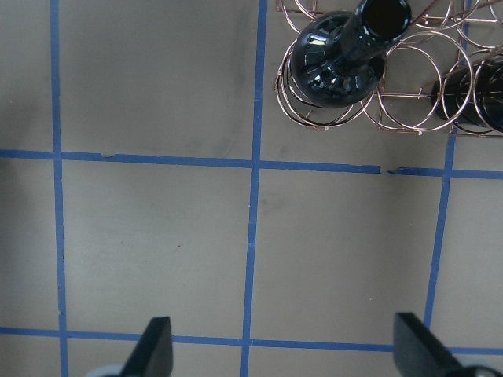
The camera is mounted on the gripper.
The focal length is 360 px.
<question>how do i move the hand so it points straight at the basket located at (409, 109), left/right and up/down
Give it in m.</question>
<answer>Move 0.175 m to the right and 0.127 m up to align with the basket located at (409, 109).</answer>
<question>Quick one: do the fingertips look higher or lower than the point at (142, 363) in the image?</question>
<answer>The fingertips are higher in the image.</answer>
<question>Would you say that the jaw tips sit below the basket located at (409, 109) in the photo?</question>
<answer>Yes.</answer>
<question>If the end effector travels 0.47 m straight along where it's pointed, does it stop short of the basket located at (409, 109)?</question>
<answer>no</answer>
